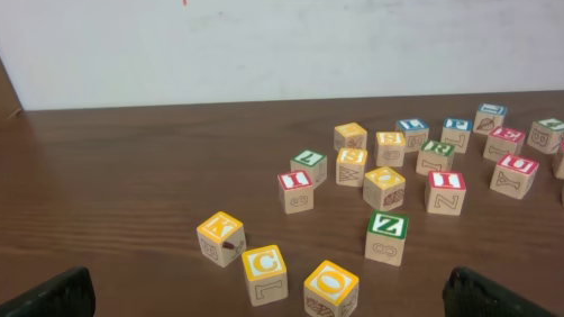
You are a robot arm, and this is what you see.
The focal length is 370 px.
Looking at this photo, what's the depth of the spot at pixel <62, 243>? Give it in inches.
Around 13.7 inches.
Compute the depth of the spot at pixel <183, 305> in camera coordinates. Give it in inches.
Around 11.1 inches.
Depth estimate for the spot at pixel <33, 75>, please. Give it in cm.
Around 62.5 centimetres.
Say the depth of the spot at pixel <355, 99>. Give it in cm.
Around 60.3 centimetres.
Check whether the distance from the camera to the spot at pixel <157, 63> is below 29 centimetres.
No.
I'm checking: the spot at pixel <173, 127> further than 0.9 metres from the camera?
No.
